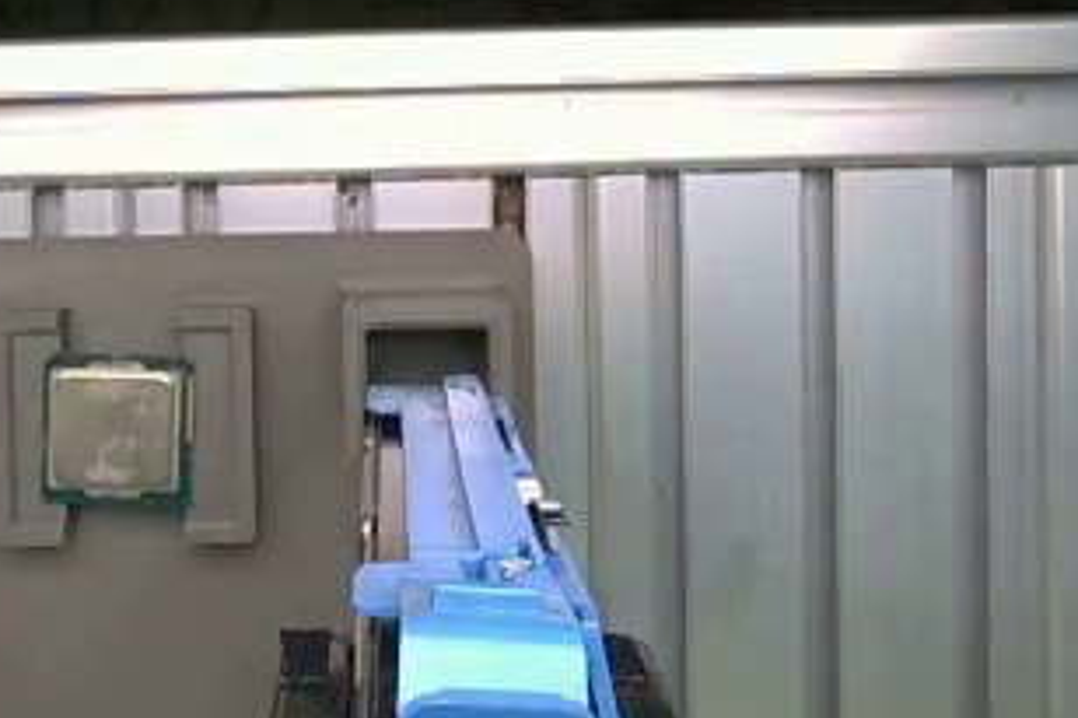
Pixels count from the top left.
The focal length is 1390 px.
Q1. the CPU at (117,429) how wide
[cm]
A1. 3.6

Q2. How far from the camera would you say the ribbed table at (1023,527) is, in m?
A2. 0.358

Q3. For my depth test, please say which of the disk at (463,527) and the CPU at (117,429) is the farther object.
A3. CPU

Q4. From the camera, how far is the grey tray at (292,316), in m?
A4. 0.348

